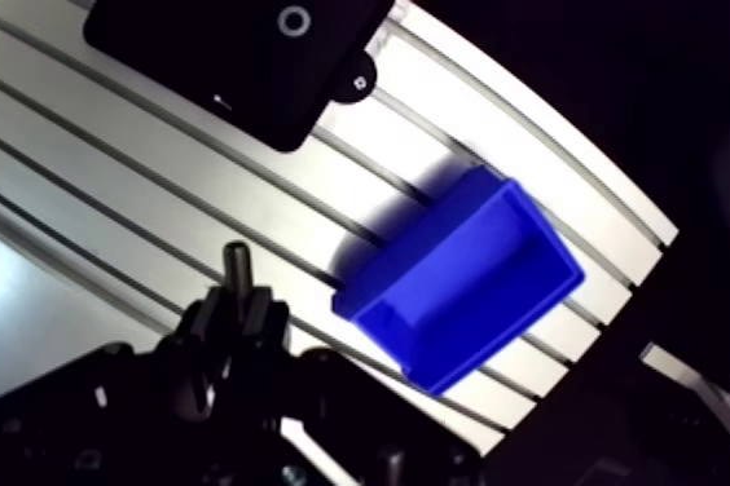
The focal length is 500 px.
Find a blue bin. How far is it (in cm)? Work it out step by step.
Position in the image: (471, 278)
Endpoints: (407, 224), (508, 342)
Apparent span = sqrt((508 - 407)^2 + (342 - 224)^2) = 155 px
Actual span ≈ 12.1 cm
Depth = focal length * actual span / apparent span = 500 * 12.1 / 155 = 39.0 cm
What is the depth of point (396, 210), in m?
0.393
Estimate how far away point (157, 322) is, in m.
0.439
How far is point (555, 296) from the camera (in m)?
0.342
